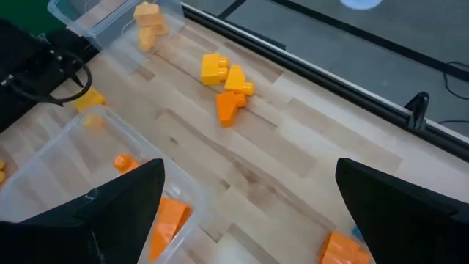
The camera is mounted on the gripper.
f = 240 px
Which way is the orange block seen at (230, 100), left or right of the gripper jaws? Left.
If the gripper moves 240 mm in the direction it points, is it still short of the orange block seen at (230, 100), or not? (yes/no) Yes.
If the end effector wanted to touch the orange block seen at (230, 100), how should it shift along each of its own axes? Left by 18 mm, down by 55 mm and forward by 370 mm.
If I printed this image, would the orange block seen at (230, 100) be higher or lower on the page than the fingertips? Higher.
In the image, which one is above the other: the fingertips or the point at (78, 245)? The fingertips.
